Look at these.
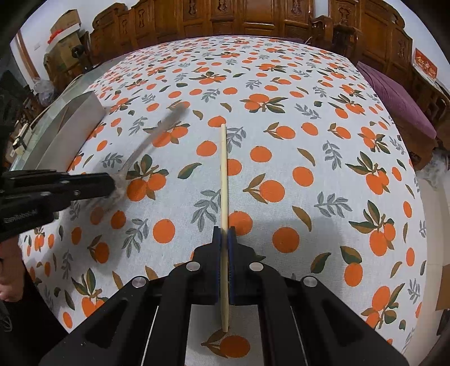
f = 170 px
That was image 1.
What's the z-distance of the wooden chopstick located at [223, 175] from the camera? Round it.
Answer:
Approximately 16 centimetres
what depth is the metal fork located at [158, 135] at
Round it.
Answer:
Approximately 19 centimetres
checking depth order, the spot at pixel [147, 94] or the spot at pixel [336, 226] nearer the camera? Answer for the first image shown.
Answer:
The spot at pixel [336, 226]
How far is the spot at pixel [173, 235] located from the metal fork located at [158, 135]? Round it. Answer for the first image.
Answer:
Approximately 13 centimetres
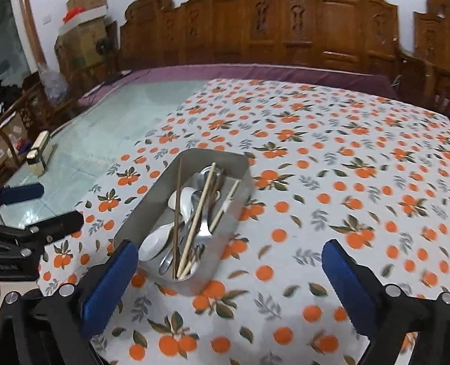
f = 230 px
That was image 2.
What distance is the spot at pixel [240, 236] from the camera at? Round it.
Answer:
Approximately 30 centimetres
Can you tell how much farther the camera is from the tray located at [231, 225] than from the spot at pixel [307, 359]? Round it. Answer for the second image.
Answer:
Approximately 12 centimetres
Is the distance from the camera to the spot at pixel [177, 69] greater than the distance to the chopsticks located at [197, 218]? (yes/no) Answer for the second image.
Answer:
Yes
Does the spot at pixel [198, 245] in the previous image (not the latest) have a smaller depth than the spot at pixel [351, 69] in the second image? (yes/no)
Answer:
Yes
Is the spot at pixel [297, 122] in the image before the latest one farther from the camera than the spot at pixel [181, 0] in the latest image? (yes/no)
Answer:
No
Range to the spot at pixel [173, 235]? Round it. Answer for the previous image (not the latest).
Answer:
Approximately 13 centimetres
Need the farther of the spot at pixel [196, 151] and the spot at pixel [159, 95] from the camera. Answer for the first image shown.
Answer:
The spot at pixel [159, 95]
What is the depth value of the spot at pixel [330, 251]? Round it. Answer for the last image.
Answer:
Approximately 11 centimetres
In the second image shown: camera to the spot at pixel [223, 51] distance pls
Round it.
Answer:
Approximately 131 centimetres
